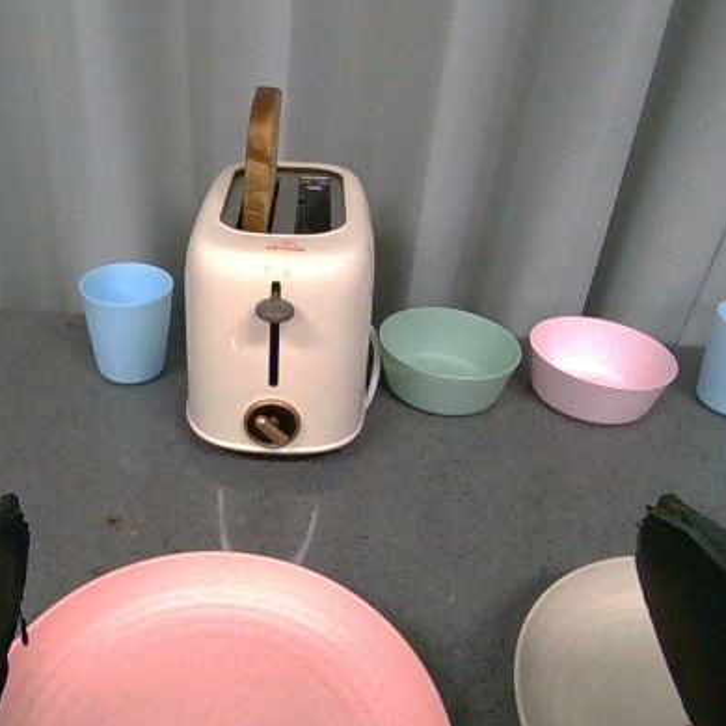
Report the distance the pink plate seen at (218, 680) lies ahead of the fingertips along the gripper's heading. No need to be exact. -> About 18 cm.
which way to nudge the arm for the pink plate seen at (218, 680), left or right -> Left.
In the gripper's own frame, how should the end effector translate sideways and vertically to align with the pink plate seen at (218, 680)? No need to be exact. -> Left by 3 cm and down by 27 cm.
